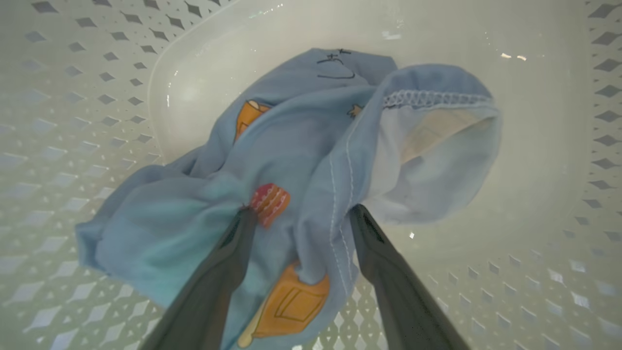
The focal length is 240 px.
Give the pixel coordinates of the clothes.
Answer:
(291, 146)

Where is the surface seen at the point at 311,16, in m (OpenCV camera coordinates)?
(0.002, -0.090, 0.138)

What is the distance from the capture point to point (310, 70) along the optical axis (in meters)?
0.125

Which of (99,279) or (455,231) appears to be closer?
(99,279)

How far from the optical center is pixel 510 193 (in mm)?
135

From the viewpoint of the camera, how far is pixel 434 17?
0.420 ft

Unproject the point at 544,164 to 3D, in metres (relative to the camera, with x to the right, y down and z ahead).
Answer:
(0.126, -0.004, 0.123)

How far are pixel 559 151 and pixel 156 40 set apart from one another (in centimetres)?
21.9

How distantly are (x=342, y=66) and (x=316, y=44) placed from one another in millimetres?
29

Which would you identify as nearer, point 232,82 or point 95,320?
point 95,320

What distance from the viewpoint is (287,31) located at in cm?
14.3

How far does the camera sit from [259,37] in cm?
14.6

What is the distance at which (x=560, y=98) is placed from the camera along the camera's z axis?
11.1cm

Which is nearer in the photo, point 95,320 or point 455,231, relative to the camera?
point 95,320

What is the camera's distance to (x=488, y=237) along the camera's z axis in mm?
140

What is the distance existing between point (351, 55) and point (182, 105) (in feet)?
0.376

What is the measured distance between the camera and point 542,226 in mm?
122

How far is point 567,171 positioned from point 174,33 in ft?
0.718
